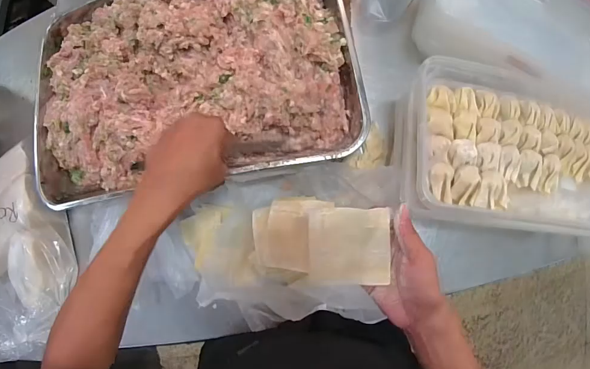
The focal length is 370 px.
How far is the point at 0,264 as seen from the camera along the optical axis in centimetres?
44.9

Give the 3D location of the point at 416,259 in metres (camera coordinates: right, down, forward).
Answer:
(0.115, 0.070, 0.330)

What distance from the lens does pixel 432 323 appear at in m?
0.321

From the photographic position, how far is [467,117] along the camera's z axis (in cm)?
37.6

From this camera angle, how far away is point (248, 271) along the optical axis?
0.500 meters

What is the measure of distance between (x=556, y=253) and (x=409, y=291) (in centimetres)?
37.6

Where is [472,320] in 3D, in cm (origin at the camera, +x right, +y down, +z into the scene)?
(75.8, 56.4, 136.5)

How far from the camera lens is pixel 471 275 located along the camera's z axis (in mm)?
516

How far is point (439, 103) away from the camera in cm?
38.2

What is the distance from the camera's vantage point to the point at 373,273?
1.236 feet

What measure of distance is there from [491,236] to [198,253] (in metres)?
0.437

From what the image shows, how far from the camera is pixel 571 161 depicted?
1.233 feet

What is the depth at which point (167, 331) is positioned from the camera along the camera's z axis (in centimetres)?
51.6

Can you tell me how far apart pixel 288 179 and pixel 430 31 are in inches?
11.31

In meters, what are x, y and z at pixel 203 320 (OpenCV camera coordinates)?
(-0.135, 0.196, 0.504)
